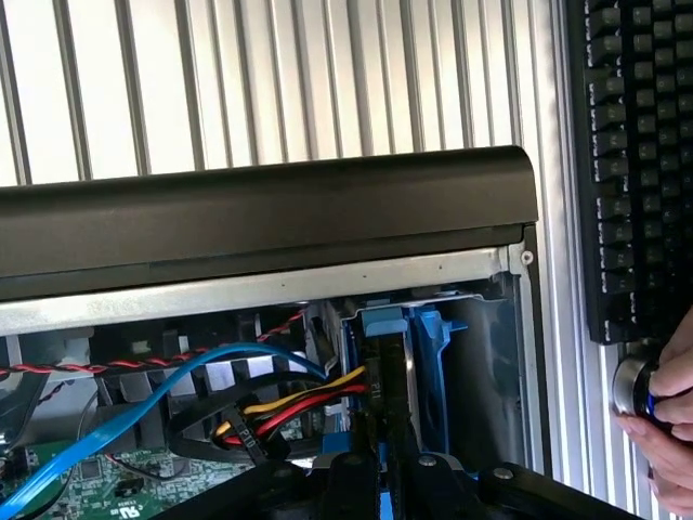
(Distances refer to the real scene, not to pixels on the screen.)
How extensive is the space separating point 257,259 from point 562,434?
1.084ft

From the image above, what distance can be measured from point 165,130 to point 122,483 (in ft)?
0.81

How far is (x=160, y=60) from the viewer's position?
11.71 inches

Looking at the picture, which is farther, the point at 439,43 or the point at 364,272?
the point at 439,43

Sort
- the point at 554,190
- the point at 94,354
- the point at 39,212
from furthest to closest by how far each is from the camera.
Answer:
the point at 554,190
the point at 94,354
the point at 39,212

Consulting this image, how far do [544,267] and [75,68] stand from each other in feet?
1.24

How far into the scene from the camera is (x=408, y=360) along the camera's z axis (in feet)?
0.58

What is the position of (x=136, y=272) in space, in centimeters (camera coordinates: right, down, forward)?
(-6.9, 0.2, 14.0)

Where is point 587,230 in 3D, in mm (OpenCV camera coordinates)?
(189, -27, 331)

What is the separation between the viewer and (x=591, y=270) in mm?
332

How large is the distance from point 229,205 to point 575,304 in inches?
12.24

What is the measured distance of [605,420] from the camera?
35.7 cm

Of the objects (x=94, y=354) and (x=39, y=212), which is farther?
(x=94, y=354)

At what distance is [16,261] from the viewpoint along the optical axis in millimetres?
134

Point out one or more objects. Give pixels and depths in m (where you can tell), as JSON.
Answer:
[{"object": "disk", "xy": [381, 375], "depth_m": 0.164}, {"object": "flat light-blue cable", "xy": [140, 406]}, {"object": "round metal knob", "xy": [632, 384], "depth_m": 0.338}]

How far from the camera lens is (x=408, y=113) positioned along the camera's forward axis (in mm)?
322

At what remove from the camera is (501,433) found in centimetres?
19.2

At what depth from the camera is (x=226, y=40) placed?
0.30 metres
